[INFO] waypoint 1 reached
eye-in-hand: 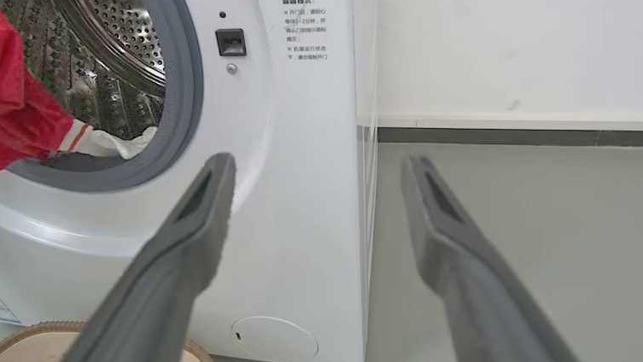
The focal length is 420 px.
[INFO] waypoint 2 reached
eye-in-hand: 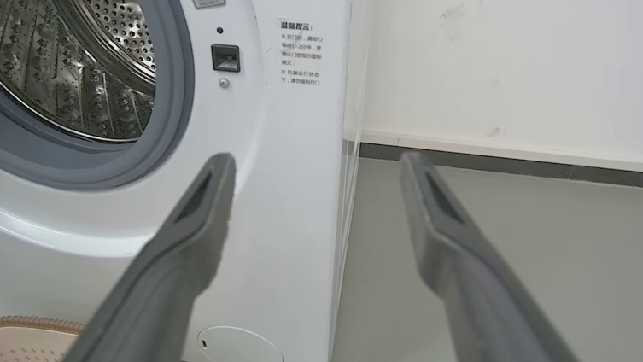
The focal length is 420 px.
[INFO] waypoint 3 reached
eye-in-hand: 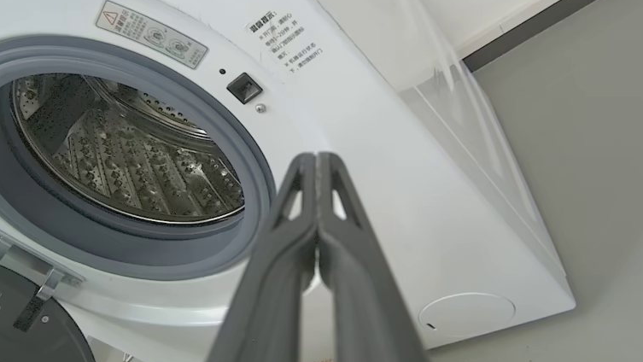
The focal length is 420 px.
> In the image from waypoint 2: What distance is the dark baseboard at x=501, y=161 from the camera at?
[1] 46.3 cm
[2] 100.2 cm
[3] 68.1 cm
[2] 100.2 cm
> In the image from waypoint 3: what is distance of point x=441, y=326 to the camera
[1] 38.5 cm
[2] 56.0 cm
[2] 56.0 cm
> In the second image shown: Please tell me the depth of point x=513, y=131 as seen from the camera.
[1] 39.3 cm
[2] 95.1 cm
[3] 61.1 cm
[2] 95.1 cm
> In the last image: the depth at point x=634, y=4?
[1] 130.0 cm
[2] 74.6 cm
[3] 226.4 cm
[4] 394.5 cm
[2] 74.6 cm
